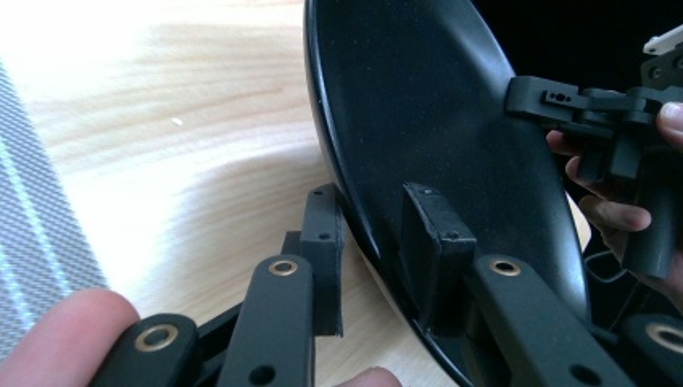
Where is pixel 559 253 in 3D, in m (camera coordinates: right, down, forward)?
(0.134, 0.037, 0.213)

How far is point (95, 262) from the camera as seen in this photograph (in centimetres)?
14.0

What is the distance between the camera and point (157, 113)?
0.611 feet

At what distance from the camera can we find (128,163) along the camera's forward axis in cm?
16.6

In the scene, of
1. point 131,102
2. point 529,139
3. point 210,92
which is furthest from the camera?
point 529,139

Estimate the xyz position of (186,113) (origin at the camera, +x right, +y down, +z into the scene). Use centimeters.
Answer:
(-8.8, -4.5, 19.6)

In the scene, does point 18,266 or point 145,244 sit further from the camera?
point 145,244

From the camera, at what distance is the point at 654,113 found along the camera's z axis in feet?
0.666

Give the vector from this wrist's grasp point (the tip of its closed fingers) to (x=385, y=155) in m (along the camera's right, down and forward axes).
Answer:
(0.010, -0.024, 0.042)

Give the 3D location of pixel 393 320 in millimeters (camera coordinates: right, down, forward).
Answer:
(31, 75, 209)

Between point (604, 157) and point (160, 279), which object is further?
point (604, 157)

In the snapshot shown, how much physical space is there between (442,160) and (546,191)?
0.095 meters

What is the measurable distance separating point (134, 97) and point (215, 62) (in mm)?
61

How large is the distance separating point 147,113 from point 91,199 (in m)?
0.056

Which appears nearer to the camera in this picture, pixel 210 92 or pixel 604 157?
pixel 210 92

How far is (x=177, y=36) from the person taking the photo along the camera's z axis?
0.219 meters

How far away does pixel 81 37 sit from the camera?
183 mm

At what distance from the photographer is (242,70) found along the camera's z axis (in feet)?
0.774

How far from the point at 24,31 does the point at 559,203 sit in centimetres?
31.4

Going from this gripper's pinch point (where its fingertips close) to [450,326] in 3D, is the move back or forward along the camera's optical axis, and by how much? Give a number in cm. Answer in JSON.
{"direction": "back", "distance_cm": 3.1}

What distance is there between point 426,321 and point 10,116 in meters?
0.184

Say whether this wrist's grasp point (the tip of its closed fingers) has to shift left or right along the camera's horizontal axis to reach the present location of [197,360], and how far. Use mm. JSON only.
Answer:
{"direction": "left", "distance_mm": 34}

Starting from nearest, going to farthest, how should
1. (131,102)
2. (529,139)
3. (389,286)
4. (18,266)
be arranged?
(389,286) → (18,266) → (131,102) → (529,139)

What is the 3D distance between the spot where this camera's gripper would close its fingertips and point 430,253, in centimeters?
3.5

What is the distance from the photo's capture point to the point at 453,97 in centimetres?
20.7

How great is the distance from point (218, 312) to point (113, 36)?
0.533ft

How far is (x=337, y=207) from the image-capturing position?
0.095 m
